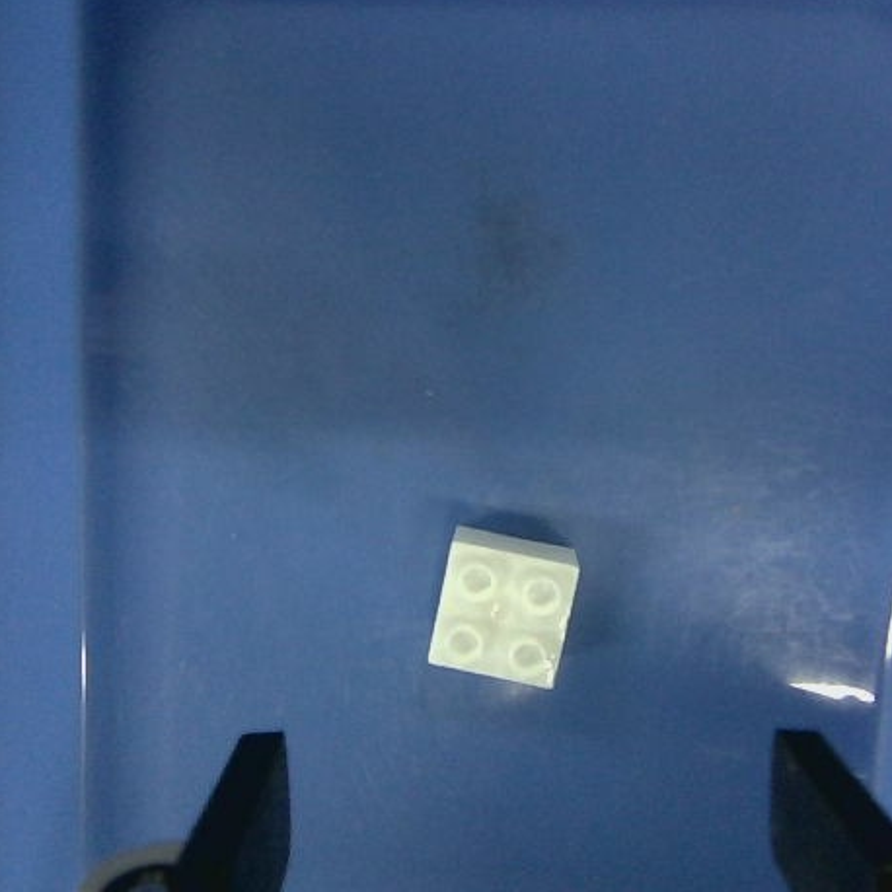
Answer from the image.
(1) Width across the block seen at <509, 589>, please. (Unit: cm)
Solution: 3.3 cm
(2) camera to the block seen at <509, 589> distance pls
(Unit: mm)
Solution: 225 mm
